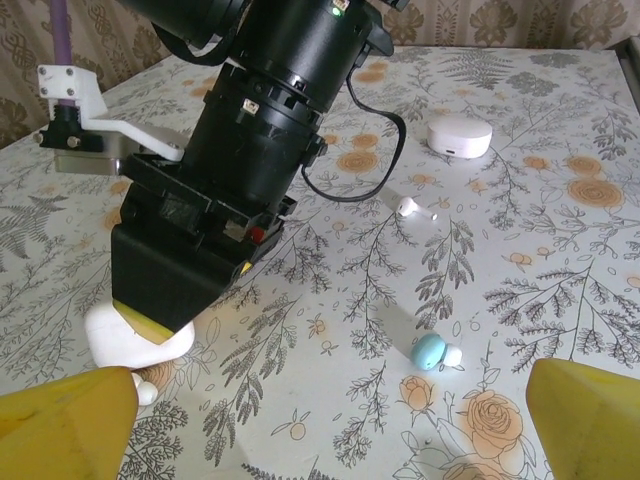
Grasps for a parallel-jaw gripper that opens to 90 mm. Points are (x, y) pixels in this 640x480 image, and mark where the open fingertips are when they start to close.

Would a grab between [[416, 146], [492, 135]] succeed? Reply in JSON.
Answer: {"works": true}

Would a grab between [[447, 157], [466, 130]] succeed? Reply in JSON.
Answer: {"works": true}

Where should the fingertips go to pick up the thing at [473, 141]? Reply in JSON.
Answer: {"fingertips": [[413, 136], [506, 149]]}

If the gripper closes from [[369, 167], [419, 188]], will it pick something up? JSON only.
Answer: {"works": true}

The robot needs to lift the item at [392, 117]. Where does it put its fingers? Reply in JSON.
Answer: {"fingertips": [[341, 131], [420, 153]]}

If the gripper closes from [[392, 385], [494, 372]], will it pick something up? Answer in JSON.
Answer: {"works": false, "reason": "slips"}

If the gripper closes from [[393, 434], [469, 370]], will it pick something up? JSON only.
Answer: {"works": false, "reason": "slips"}

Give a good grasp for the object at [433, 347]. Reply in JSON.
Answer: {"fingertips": [[422, 327], [448, 387]]}

